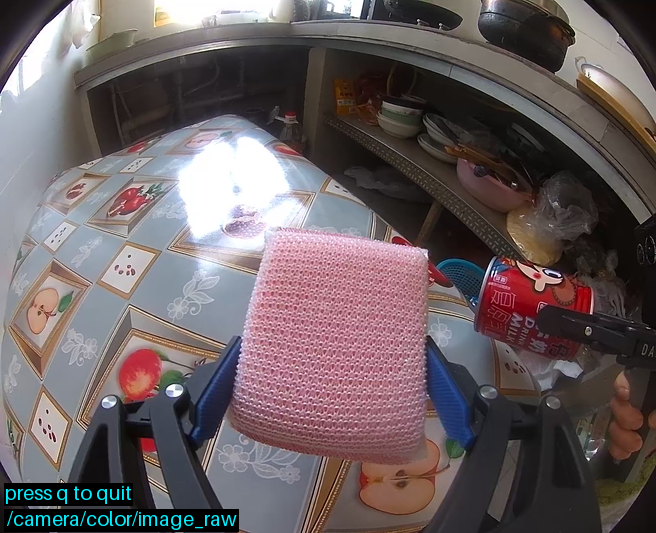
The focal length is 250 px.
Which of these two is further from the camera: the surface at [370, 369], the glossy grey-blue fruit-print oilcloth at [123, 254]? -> The glossy grey-blue fruit-print oilcloth at [123, 254]
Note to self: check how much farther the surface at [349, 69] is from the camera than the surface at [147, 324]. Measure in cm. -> 58.9 cm
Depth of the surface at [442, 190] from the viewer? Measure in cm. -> 62.2 cm
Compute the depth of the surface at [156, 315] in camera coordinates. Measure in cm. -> 18.4 cm
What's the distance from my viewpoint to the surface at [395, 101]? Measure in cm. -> 69.6 cm
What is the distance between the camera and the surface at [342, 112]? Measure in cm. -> 86.3 cm
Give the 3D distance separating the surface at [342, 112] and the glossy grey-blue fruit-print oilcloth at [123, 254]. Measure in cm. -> 95.0 cm
